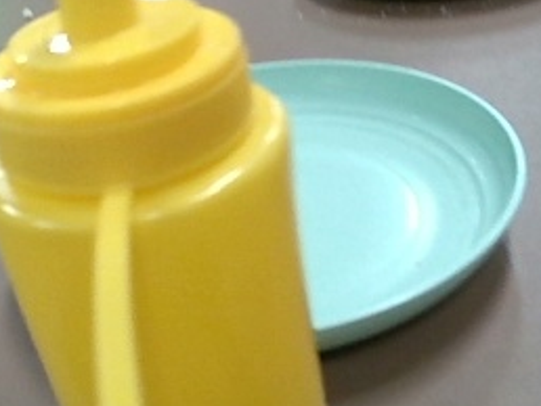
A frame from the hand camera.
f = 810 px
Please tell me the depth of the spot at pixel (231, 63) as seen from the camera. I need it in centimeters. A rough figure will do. 11cm.
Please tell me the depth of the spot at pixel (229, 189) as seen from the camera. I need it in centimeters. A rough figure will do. 11cm.
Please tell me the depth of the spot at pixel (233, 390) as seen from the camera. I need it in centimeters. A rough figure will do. 12cm.
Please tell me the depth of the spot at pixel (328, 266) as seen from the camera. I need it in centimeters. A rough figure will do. 30cm.
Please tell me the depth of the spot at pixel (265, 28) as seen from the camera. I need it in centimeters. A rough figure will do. 52cm.
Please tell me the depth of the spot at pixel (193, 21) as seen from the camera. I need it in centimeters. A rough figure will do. 11cm.
